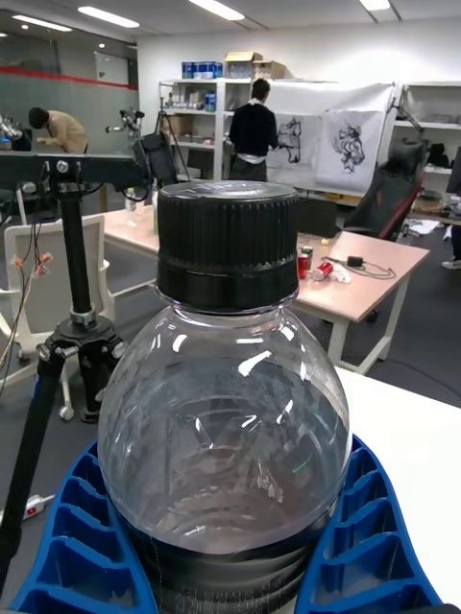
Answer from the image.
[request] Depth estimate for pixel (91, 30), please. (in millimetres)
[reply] 6601
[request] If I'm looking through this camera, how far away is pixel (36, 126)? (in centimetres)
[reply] 509.7
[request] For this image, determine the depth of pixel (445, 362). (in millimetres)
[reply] 2432
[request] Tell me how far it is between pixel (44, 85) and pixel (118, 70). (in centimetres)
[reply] 145.1
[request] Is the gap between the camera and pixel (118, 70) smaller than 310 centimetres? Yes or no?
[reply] no
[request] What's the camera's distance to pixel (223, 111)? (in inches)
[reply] 264.1
